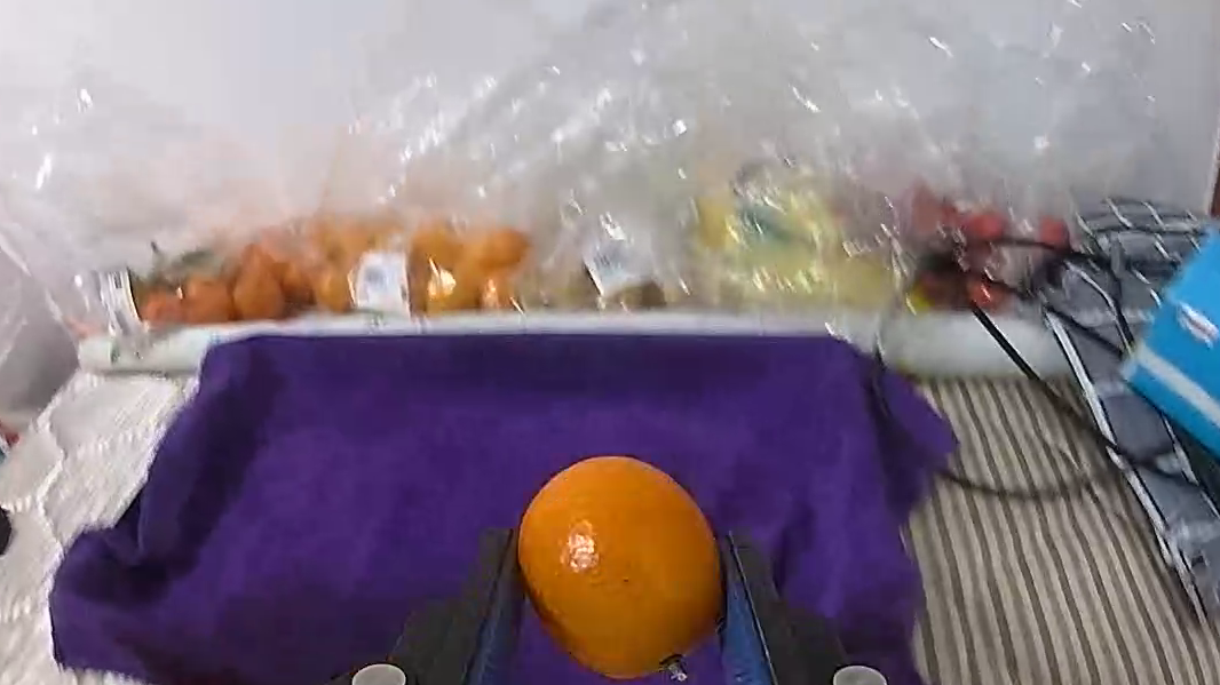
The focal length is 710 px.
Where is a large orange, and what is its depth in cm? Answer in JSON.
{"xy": [615, 550], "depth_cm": 10.3}
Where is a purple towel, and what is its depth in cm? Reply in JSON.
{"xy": [329, 483], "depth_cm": 32.2}
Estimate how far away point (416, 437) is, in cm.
34.0
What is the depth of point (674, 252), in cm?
36.1
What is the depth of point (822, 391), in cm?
29.7
